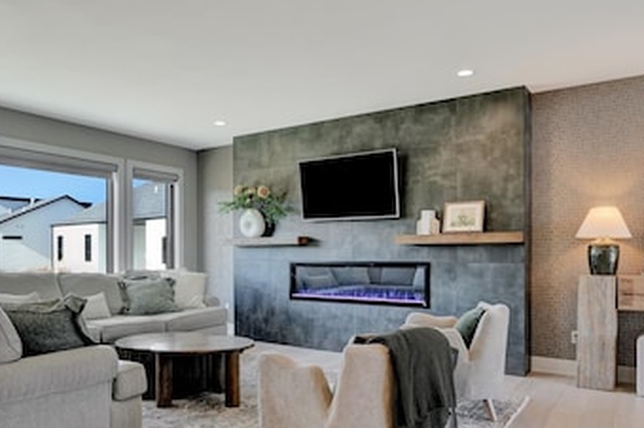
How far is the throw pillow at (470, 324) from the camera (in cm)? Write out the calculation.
Edges: (482, 306), (464, 345)
True size ≈ 28.8 cm
Size in the image = √((482 - 464)² + (345 - 306)²) = 43 px
Focal length ≈ 510 px
Distance = focal length · true size / size in the image = 510 · 28.8 / 43 = 341.6 cm
